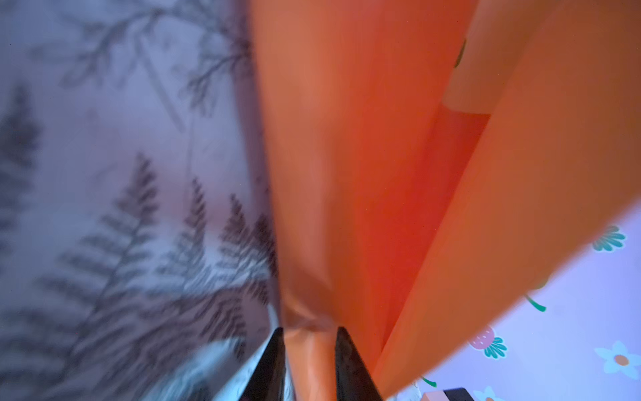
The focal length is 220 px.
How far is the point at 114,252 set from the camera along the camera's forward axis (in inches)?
1.91

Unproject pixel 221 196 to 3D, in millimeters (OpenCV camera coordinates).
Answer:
(-27, -4, 67)

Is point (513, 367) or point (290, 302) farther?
point (513, 367)

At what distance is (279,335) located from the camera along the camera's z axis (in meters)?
0.086

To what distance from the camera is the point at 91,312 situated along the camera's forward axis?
0.047m

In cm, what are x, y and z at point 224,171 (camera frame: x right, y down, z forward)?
(-2.6, -1.0, 6.6)

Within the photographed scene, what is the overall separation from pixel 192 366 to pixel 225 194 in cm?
5.1

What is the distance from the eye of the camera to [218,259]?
70mm

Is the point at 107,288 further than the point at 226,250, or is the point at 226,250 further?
the point at 226,250

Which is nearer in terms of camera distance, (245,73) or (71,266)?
(71,266)

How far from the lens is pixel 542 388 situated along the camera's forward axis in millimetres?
495

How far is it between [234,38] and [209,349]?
0.089m

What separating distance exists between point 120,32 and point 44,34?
1.1 centimetres

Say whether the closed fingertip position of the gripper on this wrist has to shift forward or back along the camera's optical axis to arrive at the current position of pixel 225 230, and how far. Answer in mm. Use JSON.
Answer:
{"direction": "back", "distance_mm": 24}

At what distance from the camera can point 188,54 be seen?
0.053 metres

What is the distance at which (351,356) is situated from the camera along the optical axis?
7.4cm

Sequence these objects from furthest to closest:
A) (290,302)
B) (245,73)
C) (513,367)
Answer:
(513,367) → (290,302) → (245,73)

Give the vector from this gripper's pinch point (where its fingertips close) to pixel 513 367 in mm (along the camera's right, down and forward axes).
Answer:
(478, 293, 431)

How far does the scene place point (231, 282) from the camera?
0.251 feet

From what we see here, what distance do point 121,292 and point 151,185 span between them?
2.4cm

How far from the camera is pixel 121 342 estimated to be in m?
0.053

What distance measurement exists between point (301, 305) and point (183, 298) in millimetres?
60

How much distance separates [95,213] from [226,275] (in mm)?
38

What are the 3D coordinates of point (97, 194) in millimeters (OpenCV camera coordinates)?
(-42, -3, 44)

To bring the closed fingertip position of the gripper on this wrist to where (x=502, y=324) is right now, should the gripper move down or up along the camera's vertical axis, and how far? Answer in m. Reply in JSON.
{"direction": "down", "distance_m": 0.208}

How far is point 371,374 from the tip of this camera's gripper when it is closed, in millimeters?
79

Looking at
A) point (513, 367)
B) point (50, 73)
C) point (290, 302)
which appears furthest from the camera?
point (513, 367)
